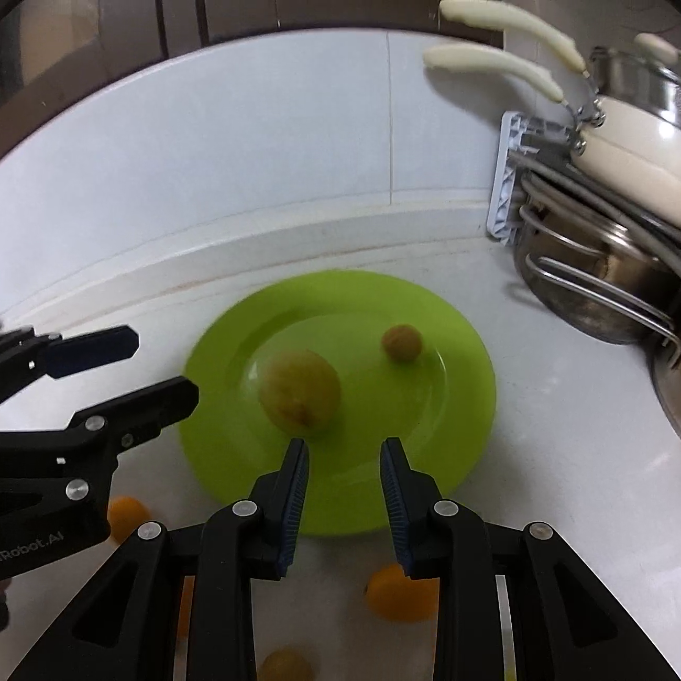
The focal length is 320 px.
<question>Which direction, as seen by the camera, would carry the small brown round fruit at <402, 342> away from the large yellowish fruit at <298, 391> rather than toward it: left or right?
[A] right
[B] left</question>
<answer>A</answer>
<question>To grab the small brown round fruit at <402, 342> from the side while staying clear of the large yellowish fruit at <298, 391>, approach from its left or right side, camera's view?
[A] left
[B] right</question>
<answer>B</answer>
